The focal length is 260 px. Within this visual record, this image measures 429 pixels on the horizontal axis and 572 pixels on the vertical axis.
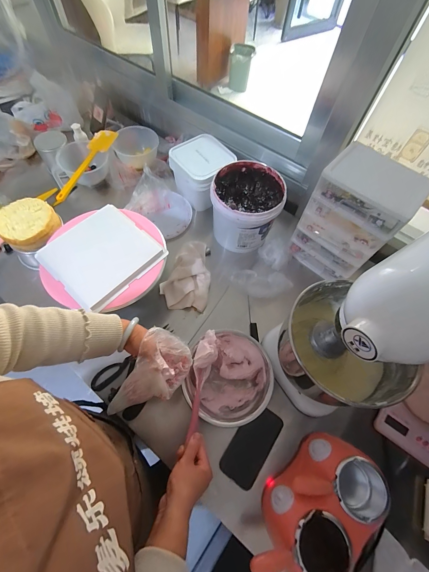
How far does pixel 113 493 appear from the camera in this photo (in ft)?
0.967

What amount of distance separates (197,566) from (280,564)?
83.2 cm

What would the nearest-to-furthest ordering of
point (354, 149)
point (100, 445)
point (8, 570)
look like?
point (8, 570) → point (100, 445) → point (354, 149)

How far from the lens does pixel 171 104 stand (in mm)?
905

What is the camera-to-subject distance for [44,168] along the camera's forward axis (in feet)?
3.139

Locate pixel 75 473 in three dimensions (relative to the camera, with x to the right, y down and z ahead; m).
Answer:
(-0.146, 0.197, 0.270)

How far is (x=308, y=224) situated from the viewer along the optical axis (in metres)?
0.675

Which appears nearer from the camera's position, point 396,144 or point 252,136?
point 396,144

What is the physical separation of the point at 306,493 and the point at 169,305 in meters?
0.499

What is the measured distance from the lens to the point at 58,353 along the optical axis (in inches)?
17.03

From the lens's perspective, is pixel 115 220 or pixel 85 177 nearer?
pixel 115 220

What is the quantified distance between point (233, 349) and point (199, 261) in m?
0.259

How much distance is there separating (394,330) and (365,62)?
22.60 inches

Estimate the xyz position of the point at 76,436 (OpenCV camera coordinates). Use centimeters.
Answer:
(-16.4, 17.8, 30.5)

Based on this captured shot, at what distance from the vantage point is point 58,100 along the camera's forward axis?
96.7 centimetres

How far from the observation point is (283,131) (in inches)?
29.23

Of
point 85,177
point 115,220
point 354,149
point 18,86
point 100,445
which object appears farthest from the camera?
point 18,86

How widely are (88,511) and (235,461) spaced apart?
0.371 metres

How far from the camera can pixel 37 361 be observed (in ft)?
1.373

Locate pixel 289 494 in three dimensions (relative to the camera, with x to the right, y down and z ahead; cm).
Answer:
(14.2, 39.6, 49.0)

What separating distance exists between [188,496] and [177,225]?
68.1 cm

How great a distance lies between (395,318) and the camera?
30.5cm
